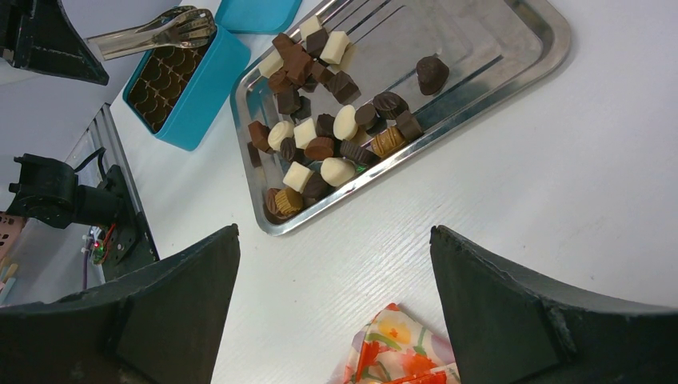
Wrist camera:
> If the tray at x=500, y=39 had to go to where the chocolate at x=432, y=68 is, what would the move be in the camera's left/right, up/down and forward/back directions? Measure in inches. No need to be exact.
left: 2 in, then down: 1 in, then forward: 0 in
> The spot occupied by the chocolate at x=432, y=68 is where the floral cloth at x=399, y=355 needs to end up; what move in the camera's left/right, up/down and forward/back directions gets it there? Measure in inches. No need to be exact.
right: 2 in, then up: 10 in, then forward: 2 in
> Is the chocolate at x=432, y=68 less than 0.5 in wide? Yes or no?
no
